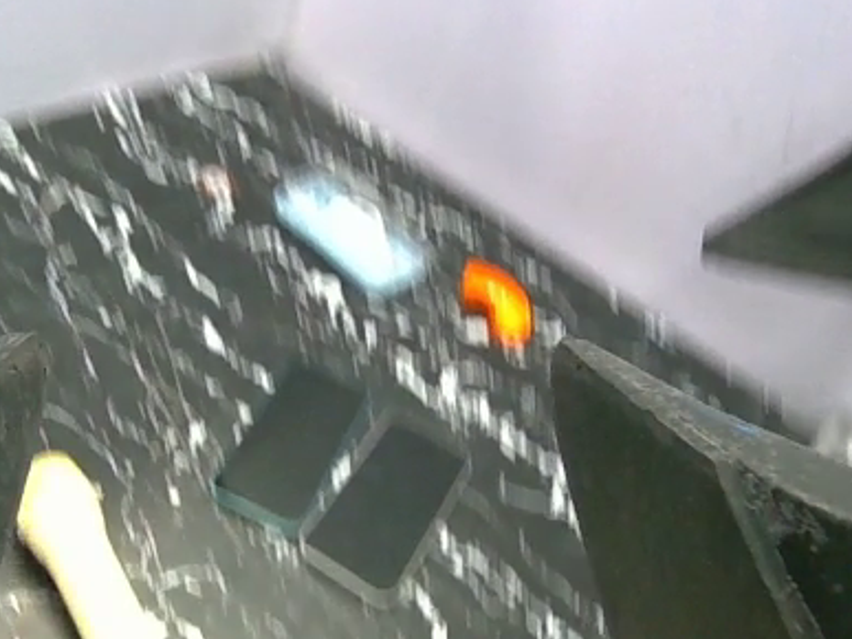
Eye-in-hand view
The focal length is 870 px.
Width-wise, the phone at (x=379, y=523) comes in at 6.8 centimeters.
